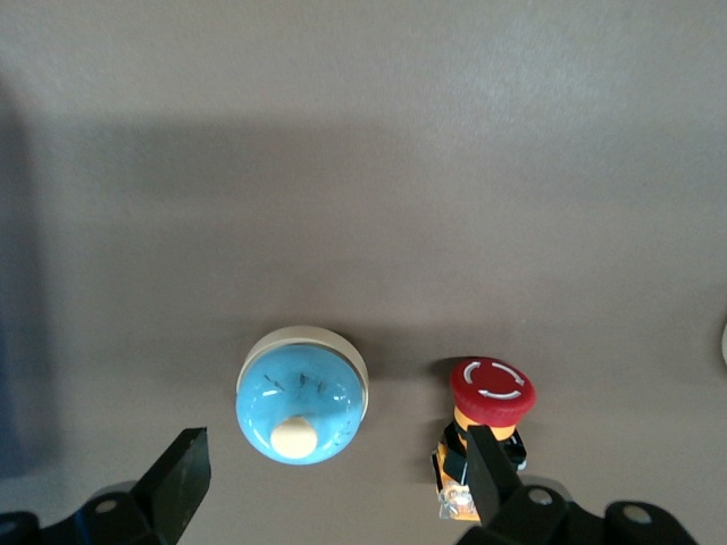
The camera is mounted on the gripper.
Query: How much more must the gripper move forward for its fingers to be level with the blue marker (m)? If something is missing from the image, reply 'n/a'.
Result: n/a
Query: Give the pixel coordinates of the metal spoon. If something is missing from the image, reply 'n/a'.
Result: n/a
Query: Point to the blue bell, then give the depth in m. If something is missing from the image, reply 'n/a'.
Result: (x=302, y=408), 0.187 meters
